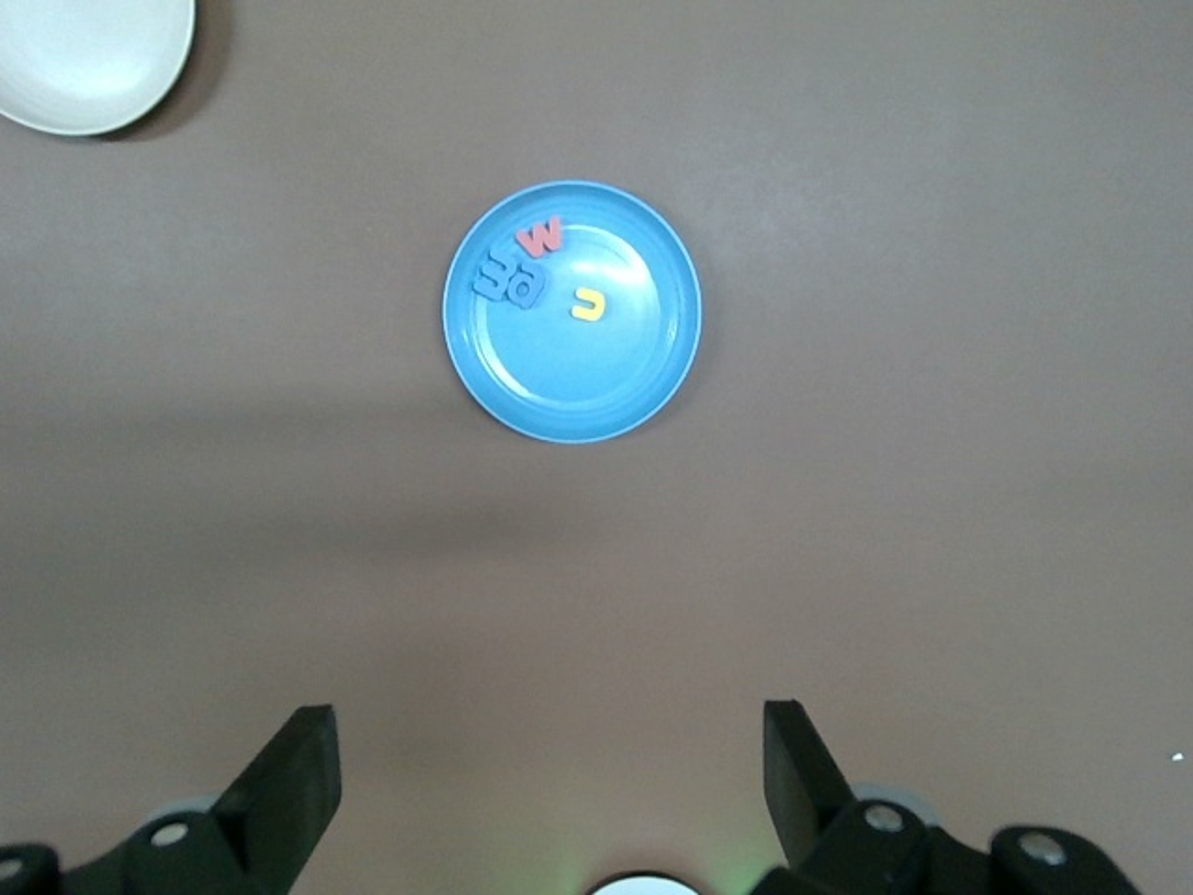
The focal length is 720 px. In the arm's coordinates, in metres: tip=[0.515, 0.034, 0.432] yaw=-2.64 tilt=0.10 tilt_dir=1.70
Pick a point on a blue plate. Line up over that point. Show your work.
Blue plate: pixel (573, 288)
Spot straight below the gripper: (600, 416)
Error right in the image ≈ -0.020 m
Error up in the image ≈ 0.101 m
Image right, in the arm's axes = (cos(yaw), sin(yaw)) = (cos(-2.64), sin(-2.64)) = (-0.877, -0.481)
Image up, in the arm's axes = (-sin(yaw), cos(yaw)) = (0.481, -0.877)
Move = error right · image right + error up · image up = -0.020 · (-0.877, -0.481) + 0.101 · (0.481, -0.877) = (0.066, -0.079) m
Goal = tip + move = (0.515, 0.034) + (0.066, -0.079) = (0.581, -0.045) m
Distance to move = √(0.066² + (-0.079)²) = 0.103 m
Already lined up (within 0.02 m)? 0.103 ≥ 0.02, so no
